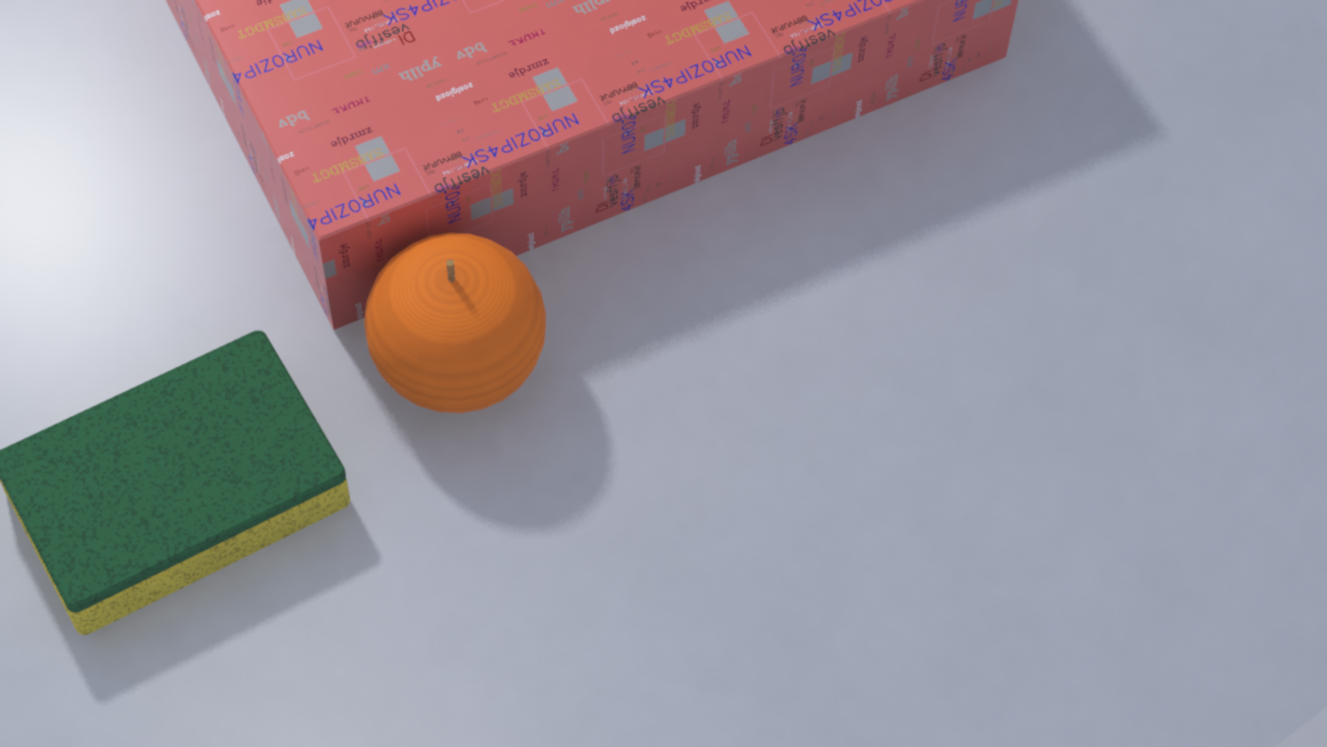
sensor-to-spot at pixel [481, 136] distance	0.906 meters
estimated 3D distance, the sponge seen at [172, 481] to the spot at pixel [251, 25]	0.164 meters
the sponge seen at [172, 481] depth from viewpoint	0.878 meters
the spot at pixel [36, 231] depth estimate	0.953 meters
Distance (the spot at pixel [325, 296], the spot at pixel [481, 136])	0.077 meters
the spot at pixel [251, 25] range from camera	0.927 meters
the spot at pixel [696, 117] depth value	0.932 meters
